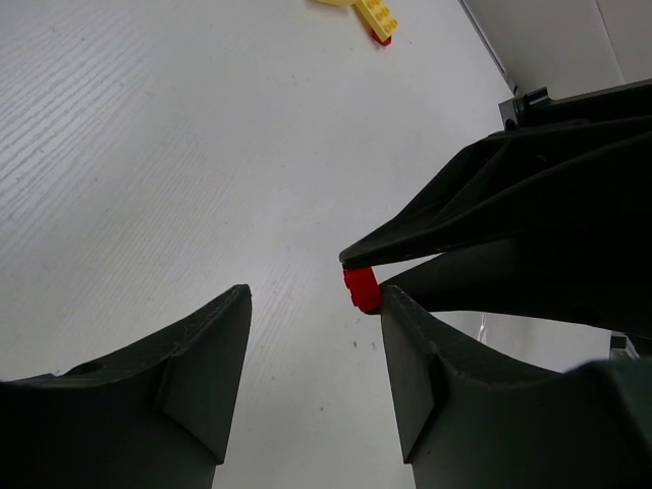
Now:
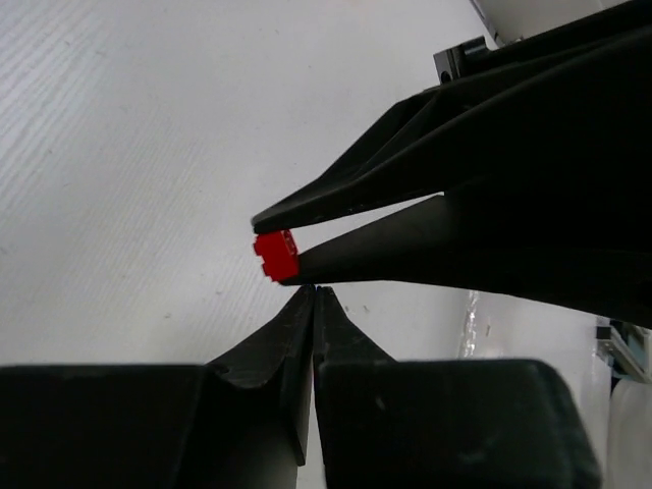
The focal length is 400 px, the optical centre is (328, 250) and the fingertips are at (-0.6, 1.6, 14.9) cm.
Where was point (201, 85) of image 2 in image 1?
[235, 125]
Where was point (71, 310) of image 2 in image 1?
[99, 326]
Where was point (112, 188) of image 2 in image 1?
[146, 216]
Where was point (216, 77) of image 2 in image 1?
[249, 119]
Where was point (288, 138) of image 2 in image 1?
[312, 177]
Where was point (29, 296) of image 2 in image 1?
[62, 311]
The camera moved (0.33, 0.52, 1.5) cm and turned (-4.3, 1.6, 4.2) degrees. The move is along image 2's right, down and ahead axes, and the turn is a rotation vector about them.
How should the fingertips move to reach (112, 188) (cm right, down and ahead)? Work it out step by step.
Match in image 1: (146, 216)
Lens distortion: small
With the camera's turn undone = (146, 216) rotated by (4.3, -1.6, -4.2) degrees = (128, 199)
Shift in x = 128 - 112 = 16 px
Pixels from centre = 128 - 328 = -200 px
Depth = (focal length * move right - pixels from centre * move ahead) / shift = (400 * 0.33 - (-200) * 1.5) / 16 = (132 - (-300)) / 16 = 432 / 16 = 27.0 cm
Right of the camera: about -14.8 cm
Down from the camera: about -4.2 cm
Offset = (right, down, depth) - fingertips = (-14.8, -4.2, 27.0) - (-0.6, 1.6, 14.9) = (-14.2, -5.8, 12.1) cm
Between the fingers? no
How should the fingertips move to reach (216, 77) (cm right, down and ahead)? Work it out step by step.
Match in image 1: (249, 119)
Lens distortion: small
With the camera's turn undone = (249, 119) rotated by (4.3, -1.6, -4.2) degrees = (224, 91)
Shift in y = 91 - 77 = 14 px
Pixels from centre = 91 - 250 = -159 px
Depth = (focal length * move down - pixels from centre * move ahead) / shift = (400 * 0.52 - (-159) * 1.5) / 14 = (208 - (-238.5)) / 14 = 446.5 / 14 = 31.9 cm
Right of the camera = (x - centre x) * depth / focal length = (216 - 328) * 31.9 / 400 = -8.9 cm
Down from the camera = (y - centre y) * depth / focal length = (77 - 250) * 31.9 / 400 = -13.8 cm
Offset = (right, down, depth) - fingertips = (-8.9, -13.8, 31.9) - (-0.6, 1.6, 14.9) = (-8.3, -15.4, 17.0) cm
Between the fingers? no
